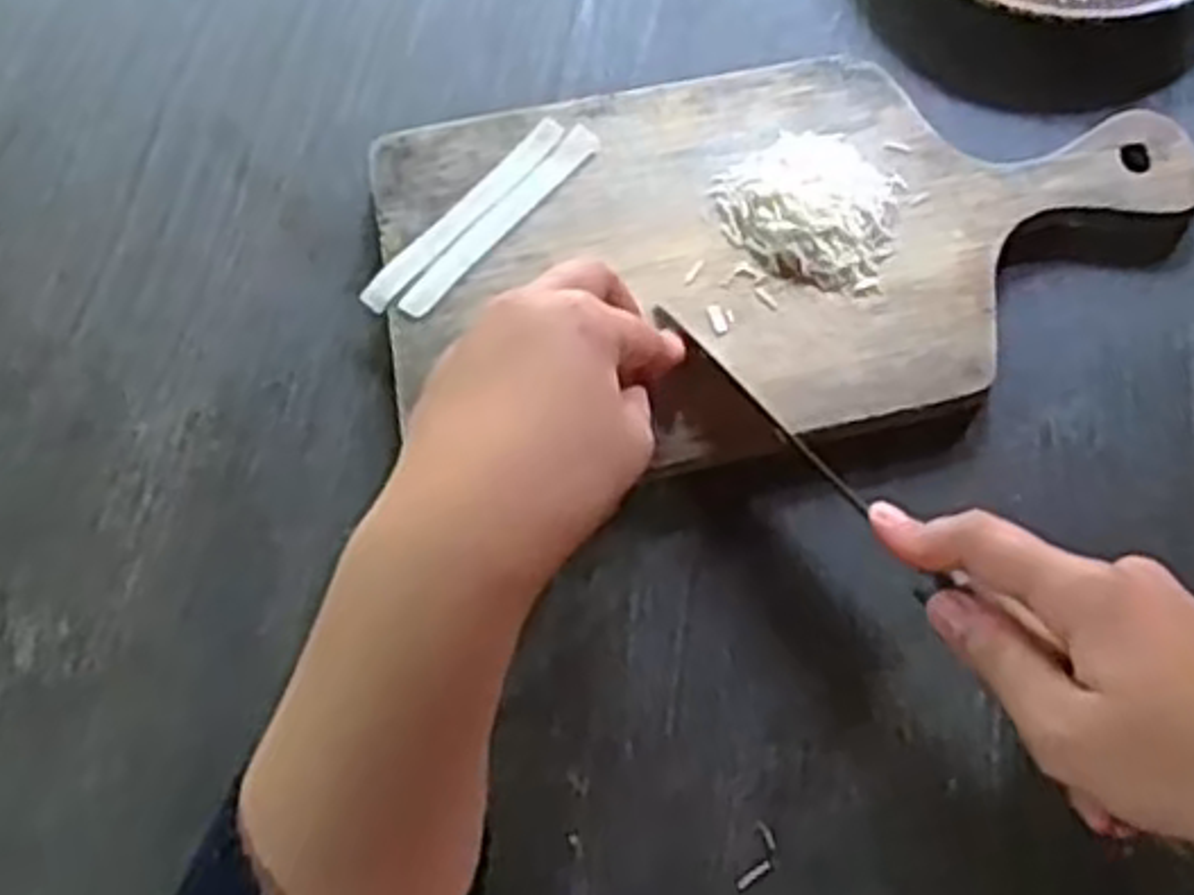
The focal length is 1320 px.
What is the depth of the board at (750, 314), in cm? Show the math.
Endpoints: (386, 330), (1193, 188)
True size ≈ 31.2 cm
Size in the image = √((1193 - 386)² + (330 - 188)²) = 819 px
Distance from the camera = focal length · true size / size in the image = 1320 · 31.2 / 819 = 50.3 cm
